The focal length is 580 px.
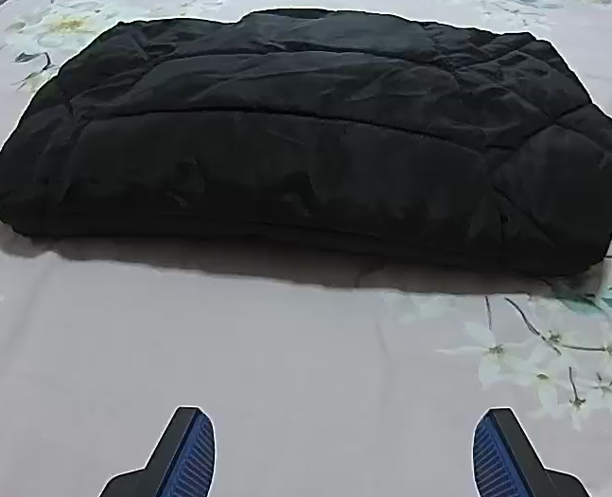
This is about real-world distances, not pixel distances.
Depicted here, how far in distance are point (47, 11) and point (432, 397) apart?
2.690 ft

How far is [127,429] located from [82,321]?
9.8 centimetres

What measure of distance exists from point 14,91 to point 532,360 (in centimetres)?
63.6

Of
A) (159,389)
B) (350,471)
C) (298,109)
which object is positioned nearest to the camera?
(350,471)

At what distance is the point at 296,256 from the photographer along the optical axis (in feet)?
1.401

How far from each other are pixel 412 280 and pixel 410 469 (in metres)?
0.145

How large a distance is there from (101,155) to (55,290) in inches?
4.20

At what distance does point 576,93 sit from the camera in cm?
44.2

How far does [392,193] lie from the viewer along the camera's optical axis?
37.9 cm

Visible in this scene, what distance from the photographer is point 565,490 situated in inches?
3.13

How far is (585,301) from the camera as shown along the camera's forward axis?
38.0cm

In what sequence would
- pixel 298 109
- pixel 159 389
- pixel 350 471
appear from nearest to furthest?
1. pixel 350 471
2. pixel 159 389
3. pixel 298 109

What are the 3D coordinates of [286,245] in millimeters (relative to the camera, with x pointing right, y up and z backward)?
(-15, 3, -436)

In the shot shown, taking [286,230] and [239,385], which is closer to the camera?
[239,385]

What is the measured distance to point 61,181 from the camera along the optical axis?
1.356 feet

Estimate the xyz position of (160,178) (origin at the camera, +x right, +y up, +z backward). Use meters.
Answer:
(-0.102, 0.050, -0.399)

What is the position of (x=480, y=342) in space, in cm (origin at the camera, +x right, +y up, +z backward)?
(11.2, -6.0, -36.0)

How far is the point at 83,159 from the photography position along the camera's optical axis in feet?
1.361

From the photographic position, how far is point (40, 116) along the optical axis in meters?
0.467

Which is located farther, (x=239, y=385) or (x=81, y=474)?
(x=239, y=385)

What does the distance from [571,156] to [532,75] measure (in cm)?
10.0

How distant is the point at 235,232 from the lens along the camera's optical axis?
16.13 inches

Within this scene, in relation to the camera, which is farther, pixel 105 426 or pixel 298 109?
pixel 298 109
